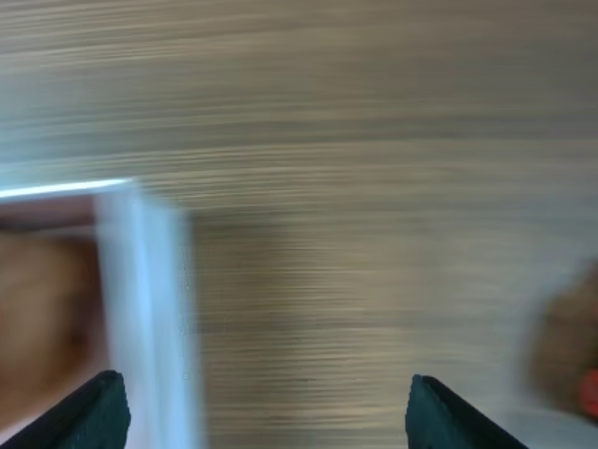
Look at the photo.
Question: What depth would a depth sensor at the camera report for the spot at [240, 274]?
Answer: Around 0.253 metres

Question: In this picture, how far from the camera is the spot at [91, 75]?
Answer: Around 0.263 metres

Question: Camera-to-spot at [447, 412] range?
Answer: Around 0.077 metres

